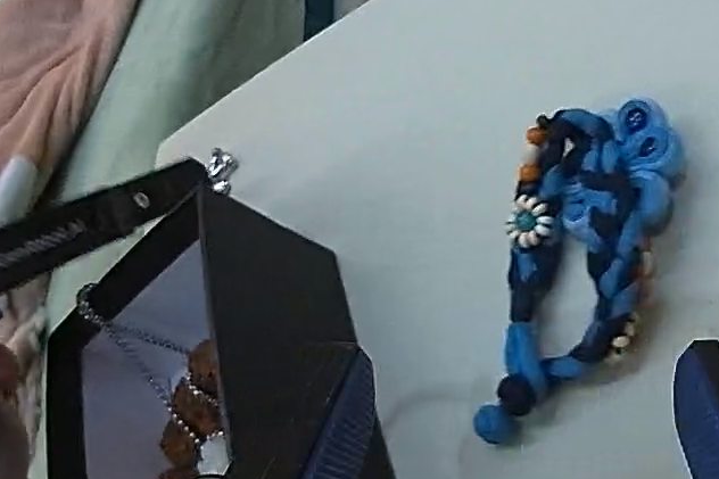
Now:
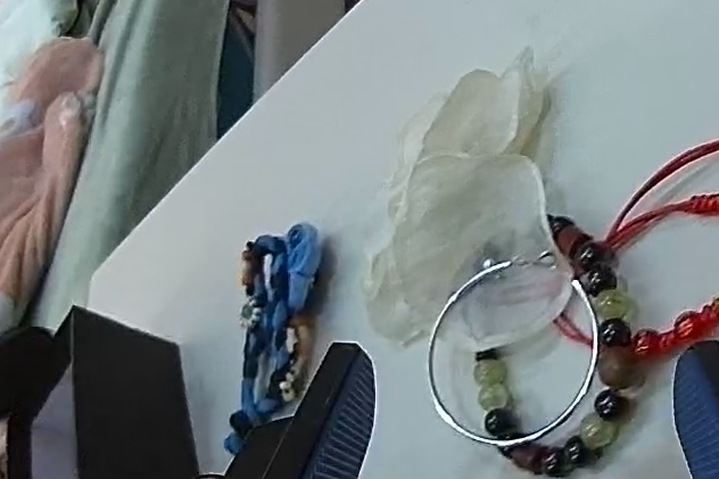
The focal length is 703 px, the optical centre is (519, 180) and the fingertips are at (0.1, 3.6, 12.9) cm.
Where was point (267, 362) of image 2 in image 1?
[589, 299]
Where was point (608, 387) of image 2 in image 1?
out of view
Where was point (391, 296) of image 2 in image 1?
out of view
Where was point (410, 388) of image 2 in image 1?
out of view
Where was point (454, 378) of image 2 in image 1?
out of view
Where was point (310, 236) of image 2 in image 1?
[659, 122]
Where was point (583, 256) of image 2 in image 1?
out of view
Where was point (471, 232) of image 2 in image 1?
out of view
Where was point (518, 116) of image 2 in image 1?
out of view
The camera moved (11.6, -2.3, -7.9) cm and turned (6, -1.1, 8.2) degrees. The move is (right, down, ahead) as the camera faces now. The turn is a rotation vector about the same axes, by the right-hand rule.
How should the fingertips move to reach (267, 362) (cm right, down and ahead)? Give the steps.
Same point in image 1: (589, 299)
Lens distortion: large, but it has little effect on this depth
Corrected for the turn = (589, 299) rotated by (-6, 1.1, -8.2) degrees = (626, 364)
Shift in x = 626 − 267 = 359 px
Pixels from centre = 626 − 519 = 107 px
Depth = (focal length × move right − pixels from centre × move ahead) / shift = (703 × 11.6 − 107 × (-7.9)) / 359 = (8154.8 − (-845.3)) / 359 = 9000.1 / 359 = 25.1 cm
Right of the camera ≈ -9.6 cm
Down from the camera ≈ 7.0 cm
Offset = (right, down, depth) − fingertips = (-9.6, 7.0, 25.1) − (0.1, 3.6, 12.9) = (-9.7, 3.4, 12.2) cm
Would the fingertips close on that exact spot? no
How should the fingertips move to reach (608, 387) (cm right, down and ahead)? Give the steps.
Same point in image 1: out of view, so can't triangulate
Depth ≈ 16.1 cm
Right of the camera ≈ 2.1 cm
Down from the camera ≈ 4.9 cm
Offset = (right, down, depth) − fingertips = (2.1, 4.9, 16.1) − (0.1, 3.6, 12.9) = (2.0, 1.3, 3.2) cm
Would the fingertips close on that exact spot? no
